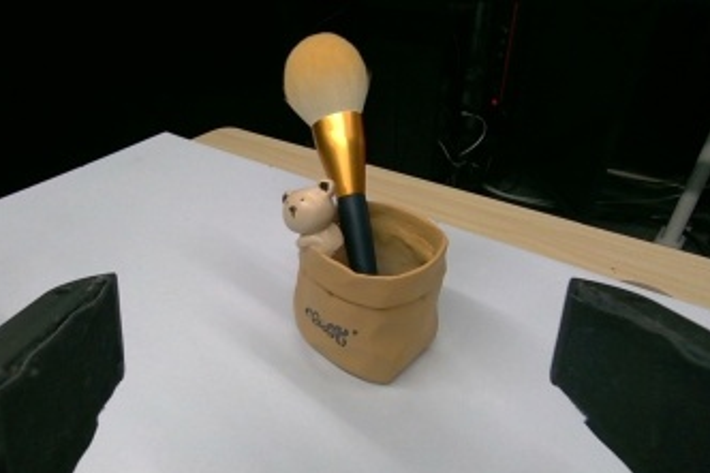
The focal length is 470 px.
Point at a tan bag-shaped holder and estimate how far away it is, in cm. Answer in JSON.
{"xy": [364, 315], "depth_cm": 23.1}
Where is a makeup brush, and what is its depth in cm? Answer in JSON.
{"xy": [326, 78], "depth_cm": 25.7}
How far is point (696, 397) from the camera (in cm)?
6.2
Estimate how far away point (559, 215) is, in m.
1.46
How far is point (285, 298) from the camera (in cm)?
32.7
